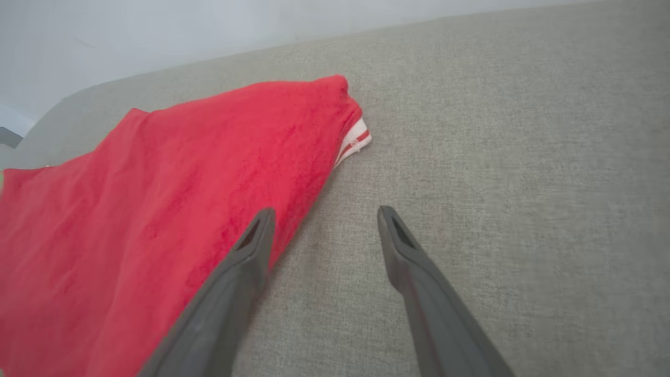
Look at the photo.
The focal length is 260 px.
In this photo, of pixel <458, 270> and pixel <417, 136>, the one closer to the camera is pixel <458, 270>.
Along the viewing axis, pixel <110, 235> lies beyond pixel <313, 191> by 3 cm.
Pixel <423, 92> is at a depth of 19 cm.
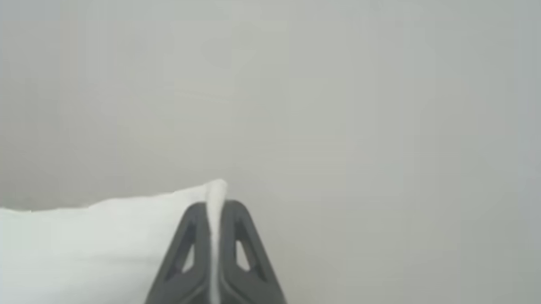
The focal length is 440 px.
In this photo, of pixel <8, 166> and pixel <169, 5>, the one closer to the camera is pixel <169, 5>.
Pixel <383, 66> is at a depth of 31 cm.
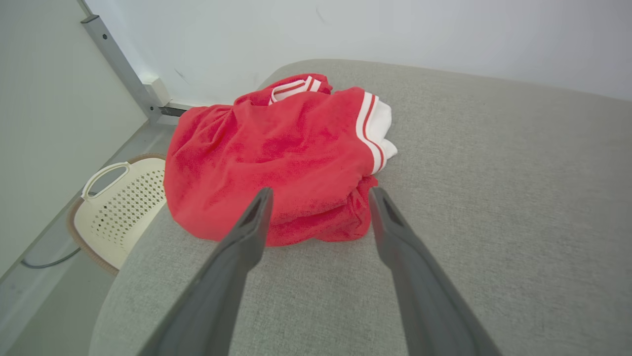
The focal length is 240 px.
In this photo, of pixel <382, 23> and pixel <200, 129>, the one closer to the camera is pixel <200, 129>.
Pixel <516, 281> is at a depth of 17 cm.
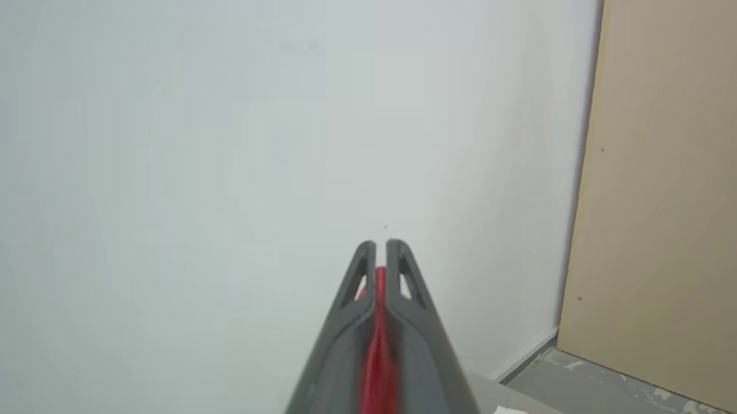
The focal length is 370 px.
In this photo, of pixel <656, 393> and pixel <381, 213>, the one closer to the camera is pixel <381, 213>.
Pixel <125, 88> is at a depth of 38 cm.
